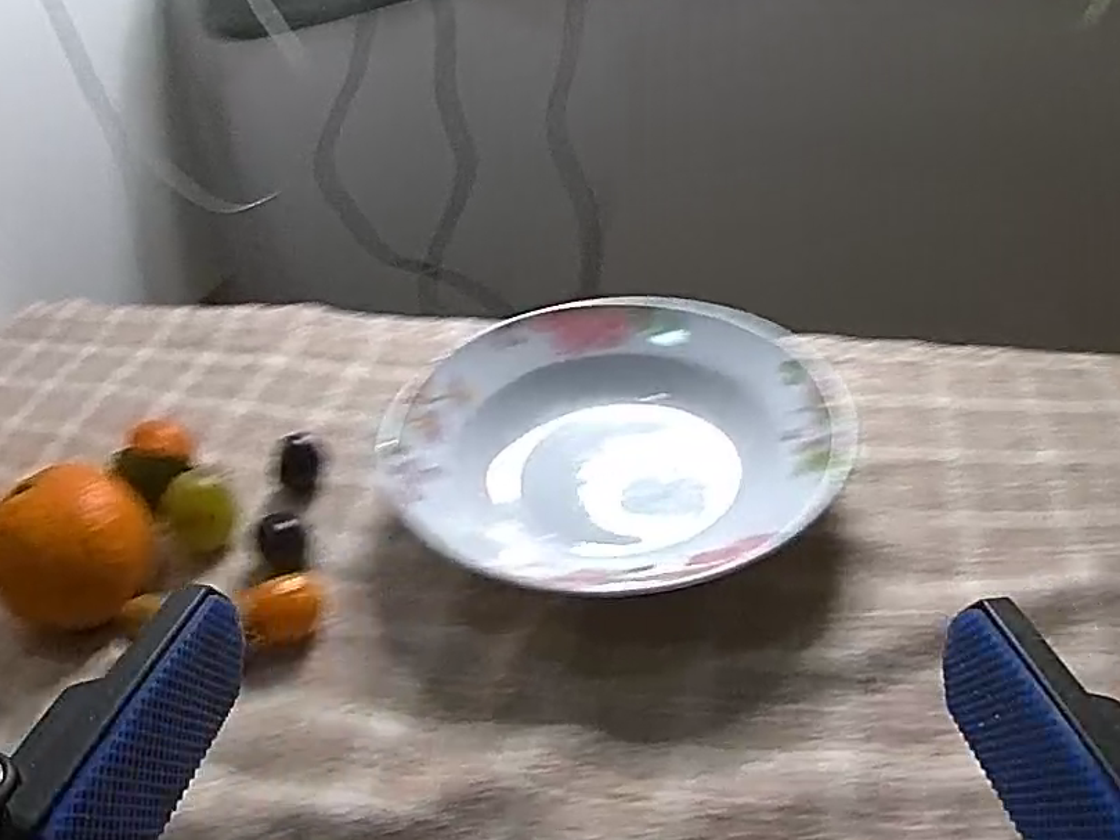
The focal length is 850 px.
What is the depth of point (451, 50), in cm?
66.0
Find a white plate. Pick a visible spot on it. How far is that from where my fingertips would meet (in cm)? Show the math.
Where the fingertips would meet: pixel (593, 591), depth ≈ 12.9 cm
White plate: pixel (592, 447), depth ≈ 36.2 cm
Forward = object depth − fingertip depth = 36.2 − 12.9 = 23.3 cm
Right of the fingertips ≈ 0.2 cm
Down from the fingertips ≈ 0.2 cm
Total distance = √(forward² + right² + down²) = √(23.3² + 0.2² + 0.2²) = 23.3 cm
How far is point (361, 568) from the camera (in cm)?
32.1
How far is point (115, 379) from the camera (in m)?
0.442
